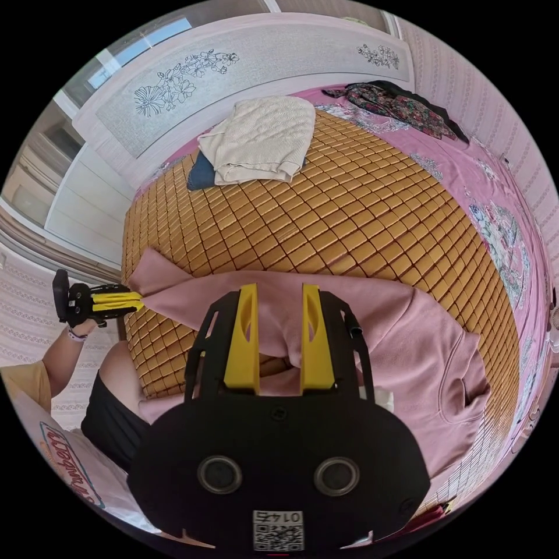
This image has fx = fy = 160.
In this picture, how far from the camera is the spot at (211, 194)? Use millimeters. The spot at (211, 194) sits about 322mm away.
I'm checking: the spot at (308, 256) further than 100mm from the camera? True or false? true
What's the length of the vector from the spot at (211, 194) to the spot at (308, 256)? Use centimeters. ~27.4cm
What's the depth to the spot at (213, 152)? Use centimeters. 27.4cm or so.
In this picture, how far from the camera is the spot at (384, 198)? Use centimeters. That's 23.7cm.
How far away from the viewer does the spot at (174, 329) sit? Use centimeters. That's 26.0cm.
